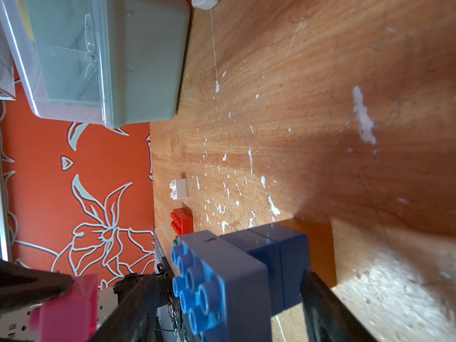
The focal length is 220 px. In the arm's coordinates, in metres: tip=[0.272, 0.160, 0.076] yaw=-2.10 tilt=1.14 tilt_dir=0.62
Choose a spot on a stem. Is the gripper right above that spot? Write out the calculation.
Stem: pixel (275, 267)
Spot straight below the gripper: (277, 270)
Gap right in the image: about 0.001 m
Gap up in the image: about 0.002 m
Image right, in the arm's axes = (cos(yaw), sin(yaw)) = (cos(-2.10), sin(-2.10)) = (-0.505, -0.863)
Image up, in the arm's axes = (-sin(yaw), cos(yaw)) = (0.863, -0.505)
Move = gap right * image right + gap up * image up = 0.001 * (-0.505, -0.863) + 0.002 * (0.863, -0.505) = (0.001, -0.002) m
Goal = tip + move = (0.272, 0.160) + (0.001, -0.002) = (0.273, 0.158) m
Length of the move = sqrt(0.001^2 + (-0.002)^2) = 0.002 m
Lined up (within 0.02 m)? 0.002 < 0.02, so yes
